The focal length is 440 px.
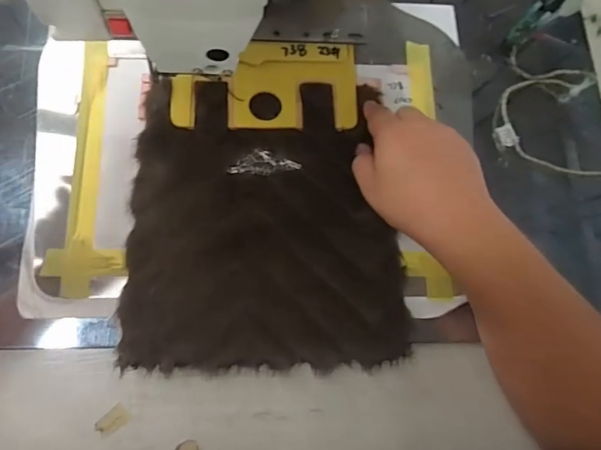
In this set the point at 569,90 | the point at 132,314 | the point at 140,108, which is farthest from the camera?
the point at 569,90

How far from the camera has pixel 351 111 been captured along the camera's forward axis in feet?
1.44

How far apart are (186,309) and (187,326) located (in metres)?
0.01

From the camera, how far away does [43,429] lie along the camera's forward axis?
0.38 metres

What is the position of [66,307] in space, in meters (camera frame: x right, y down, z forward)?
(-0.206, 0.072, 0.375)

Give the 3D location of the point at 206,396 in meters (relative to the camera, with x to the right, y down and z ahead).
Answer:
(-0.086, 0.155, 0.405)

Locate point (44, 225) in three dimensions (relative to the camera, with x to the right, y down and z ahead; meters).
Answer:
(-0.234, 0.000, 0.383)

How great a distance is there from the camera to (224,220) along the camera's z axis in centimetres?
39.2

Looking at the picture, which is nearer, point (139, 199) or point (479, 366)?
point (139, 199)

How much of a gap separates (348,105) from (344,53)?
56mm

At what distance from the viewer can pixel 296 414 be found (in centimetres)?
40.9

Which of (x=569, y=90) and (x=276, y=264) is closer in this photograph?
(x=276, y=264)

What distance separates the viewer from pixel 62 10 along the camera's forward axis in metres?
0.27

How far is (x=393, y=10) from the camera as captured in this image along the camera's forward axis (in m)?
0.48

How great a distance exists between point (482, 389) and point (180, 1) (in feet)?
1.37

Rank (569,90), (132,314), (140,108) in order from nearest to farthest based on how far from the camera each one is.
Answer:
1. (132,314)
2. (140,108)
3. (569,90)

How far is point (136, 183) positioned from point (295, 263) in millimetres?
162

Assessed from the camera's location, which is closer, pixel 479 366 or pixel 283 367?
pixel 283 367

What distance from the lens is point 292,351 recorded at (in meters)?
0.39

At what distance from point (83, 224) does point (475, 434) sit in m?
0.40

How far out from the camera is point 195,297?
14.91 inches

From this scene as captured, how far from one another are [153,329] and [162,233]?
0.268ft

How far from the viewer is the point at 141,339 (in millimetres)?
369
